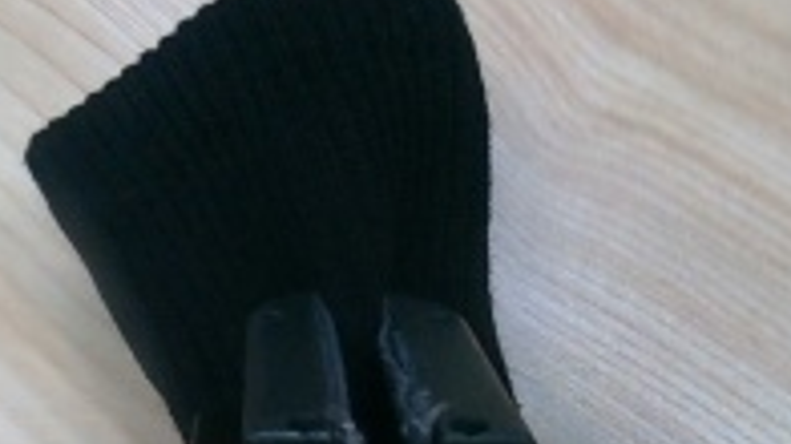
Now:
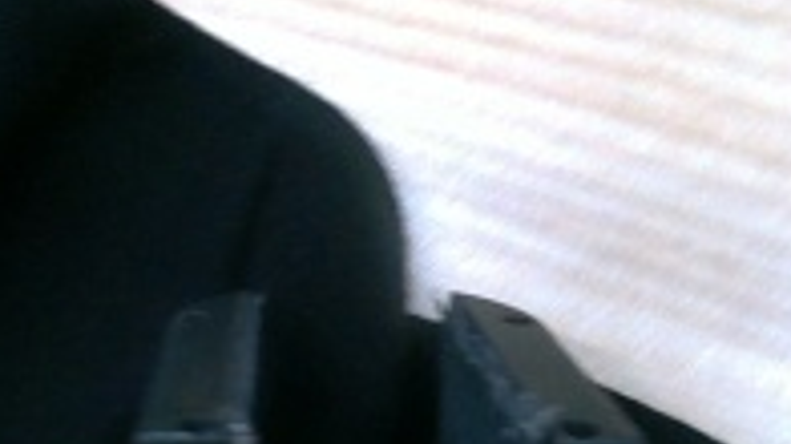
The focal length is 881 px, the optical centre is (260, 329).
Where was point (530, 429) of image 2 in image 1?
on the gripper
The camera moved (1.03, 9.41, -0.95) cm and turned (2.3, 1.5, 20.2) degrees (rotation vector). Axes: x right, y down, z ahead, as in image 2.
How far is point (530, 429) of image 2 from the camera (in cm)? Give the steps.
Same point in image 1: it moves with the camera, so can't triangulate
Depth ≈ 7.3 cm
